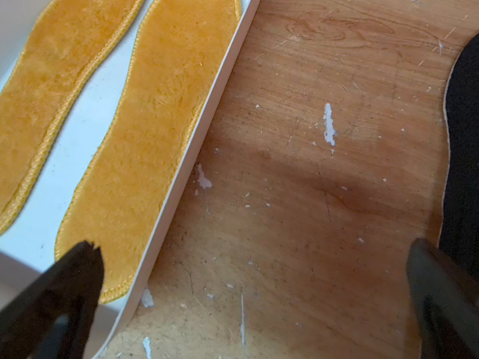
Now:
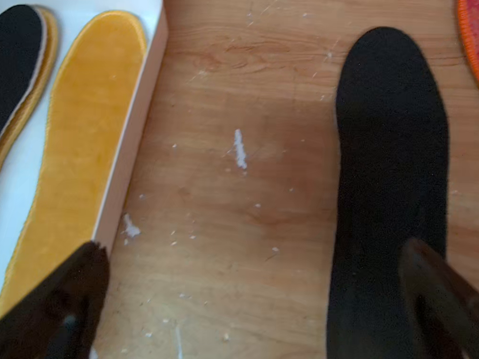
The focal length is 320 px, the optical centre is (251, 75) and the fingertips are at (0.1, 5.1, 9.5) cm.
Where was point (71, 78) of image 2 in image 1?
[162, 17]
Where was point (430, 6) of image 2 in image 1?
out of view
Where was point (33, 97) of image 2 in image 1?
[123, 27]
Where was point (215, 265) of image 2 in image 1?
[290, 240]
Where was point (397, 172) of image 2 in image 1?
out of view
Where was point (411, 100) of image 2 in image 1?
out of view
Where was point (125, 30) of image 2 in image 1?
out of view
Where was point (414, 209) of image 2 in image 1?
out of view
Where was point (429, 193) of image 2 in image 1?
out of view
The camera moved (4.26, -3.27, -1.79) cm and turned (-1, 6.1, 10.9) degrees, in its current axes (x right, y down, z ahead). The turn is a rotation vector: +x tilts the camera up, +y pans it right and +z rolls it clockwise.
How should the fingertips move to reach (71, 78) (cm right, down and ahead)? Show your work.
In image 1: (162, 17)
Lens distortion: small, but non-square pixels can throw off triangulation
Depth by eye ~ 26.1 cm
Right of the camera = (x - centre x) * depth / focal length = (71 - 251) * 26.1 / 320 = -14.7 cm
Down from the camera = (y - centre y) * depth / focal length = (78 - 75) * 26.1 / 320 = 0.2 cm
Offset = (right, down, depth) - fingertips = (-14.7, 0.2, 26.1) - (0.1, 5.1, 9.5) = (-14.8, -4.9, 16.6) cm
Would closing now pinch that exact spot? no
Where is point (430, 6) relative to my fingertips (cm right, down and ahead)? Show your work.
In image 1: out of view, so can't triangulate
Depth by eye ~ 28.2 cm
Right of the camera ~ 15.9 cm
Down from the camera ~ -5.6 cm
Offset = (right, down, depth) - fingertips = (15.9, -5.6, 28.2) - (0.1, 5.1, 9.5) = (15.8, -10.7, 18.7) cm
Would closing now pinch that exact spot? no
